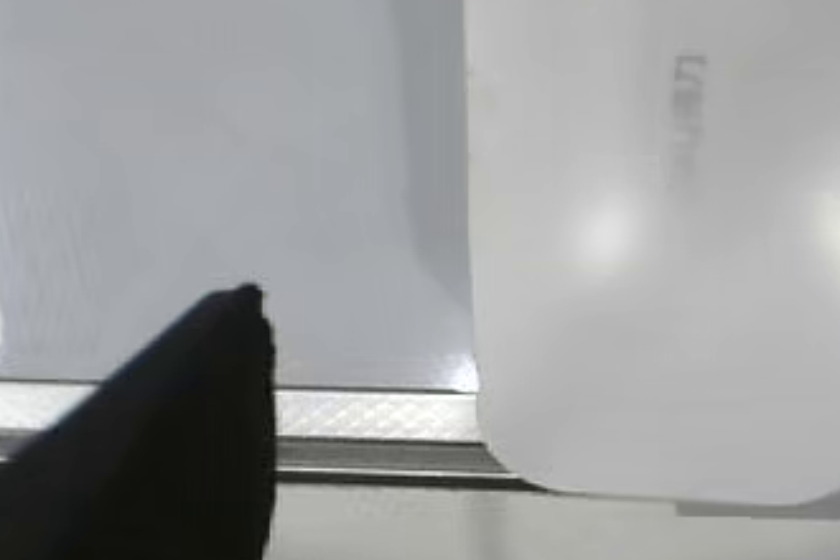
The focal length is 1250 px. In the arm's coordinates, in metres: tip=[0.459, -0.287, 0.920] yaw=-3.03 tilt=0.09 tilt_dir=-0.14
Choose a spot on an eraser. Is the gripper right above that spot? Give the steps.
Eraser: pixel (691, 49)
Going straight down, the gripper lands at: (610, 135)
Error right in the image ≈ 0.010 m
Error up in the image ≈ 0.012 m
Image right, in the arm's axes = (cos(yaw), sin(yaw)) = (cos(-3.03), sin(-3.03)) = (-0.994, -0.111)
Image up, in the arm's axes = (-sin(yaw), cos(yaw)) = (0.111, -0.994)
Move = error right × image right + error up × image up = 0.010 × (-0.994, -0.111) + 0.012 × (0.111, -0.994) = (-0.009, -0.013) m
Goal = tip + move = (0.459, -0.287) + (-0.009, -0.013) = (0.450, -0.300) m
Length of the move = √((-0.009)² + (-0.013)²) = 0.016 m
Lined up (within 0.02 m)? 0.016 < 0.02, so yes
